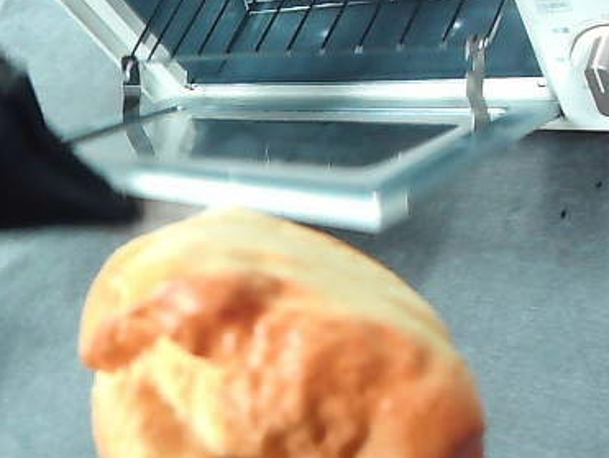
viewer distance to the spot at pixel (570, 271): 369 mm
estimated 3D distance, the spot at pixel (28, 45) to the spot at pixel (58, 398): 472 mm
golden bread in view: yes
